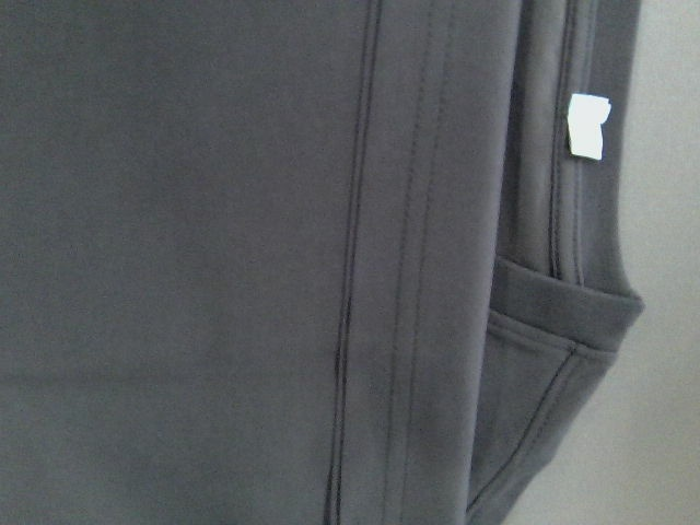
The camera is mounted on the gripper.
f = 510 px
From where the picture was taken, the label is about 158 mm away.
Measured end to end, the label is approximately 19 mm.
